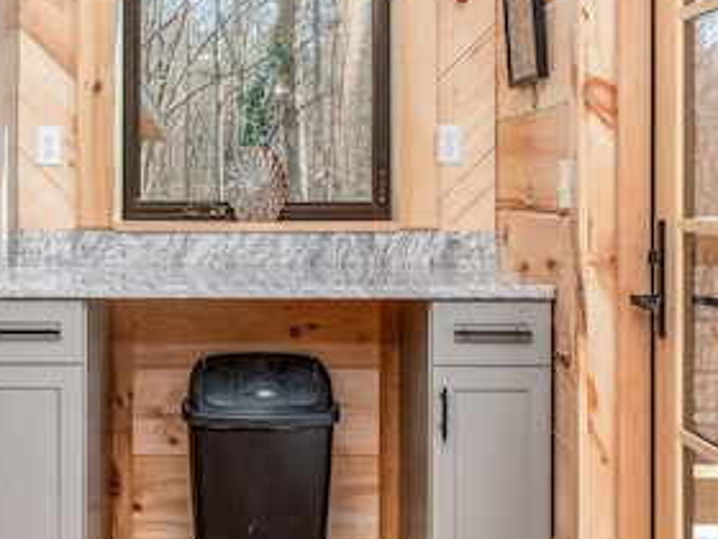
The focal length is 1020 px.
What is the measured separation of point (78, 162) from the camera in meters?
3.11

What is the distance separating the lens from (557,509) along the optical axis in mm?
2686

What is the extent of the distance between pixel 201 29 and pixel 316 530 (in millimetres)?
1583

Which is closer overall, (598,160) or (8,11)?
(598,160)

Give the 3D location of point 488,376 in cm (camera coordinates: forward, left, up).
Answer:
(270, -32, -27)

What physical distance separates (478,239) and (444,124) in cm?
38

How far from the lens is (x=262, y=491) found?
9.05ft

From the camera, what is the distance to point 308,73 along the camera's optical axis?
3.29m

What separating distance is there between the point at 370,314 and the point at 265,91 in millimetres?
791

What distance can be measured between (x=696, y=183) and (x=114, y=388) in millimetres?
1868

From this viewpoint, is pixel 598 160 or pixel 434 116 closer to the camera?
pixel 598 160

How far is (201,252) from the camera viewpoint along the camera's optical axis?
3.18 m

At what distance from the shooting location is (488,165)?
127 inches

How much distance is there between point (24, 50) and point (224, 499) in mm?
1489

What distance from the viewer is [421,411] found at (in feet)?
9.22

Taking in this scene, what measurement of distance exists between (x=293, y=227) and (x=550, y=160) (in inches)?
35.6

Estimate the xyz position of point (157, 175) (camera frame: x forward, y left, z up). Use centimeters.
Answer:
(327, 66, 31)

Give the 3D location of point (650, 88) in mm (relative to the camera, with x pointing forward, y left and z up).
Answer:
(2289, -634, 401)

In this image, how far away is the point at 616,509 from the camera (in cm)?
242

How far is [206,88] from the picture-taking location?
3.26m

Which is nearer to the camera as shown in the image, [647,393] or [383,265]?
[647,393]
